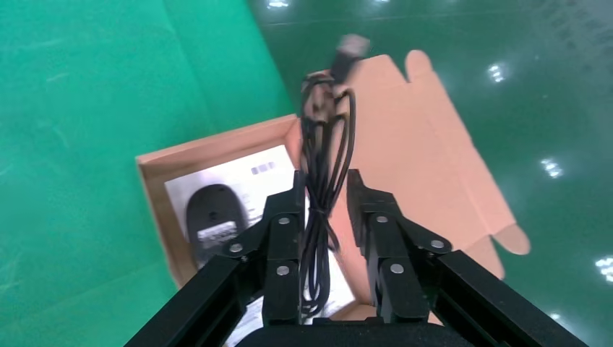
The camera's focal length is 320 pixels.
Distance between the spot at (45, 60) and the spot at (2, 157) please
(Unit: meters) No need to be exact. Digits only.
0.12
Work out whether the spot at (2, 157) or the spot at (275, 231) is the more distant one.
spot at (2, 157)
Which has the larger distance to the camera, the spot at (387, 183) or the spot at (238, 284)?
spot at (387, 183)
Where along the depth axis is the spot at (45, 60), counting from the camera? (Unit: meters) No need to be exact. Digits only.
0.34
Could you estimate how far the spot at (155, 161) is from the camera? (Unit: meters) No need to be exact. Digits only.
0.31
Now find how far the spot at (155, 161) is from the spot at (387, 183). (Unit: meters) No need to be exact. Digits only.
0.26
For this image, determine the depth of the spot at (238, 204). (Unit: meters) No need to be exact. Digits only.
0.35
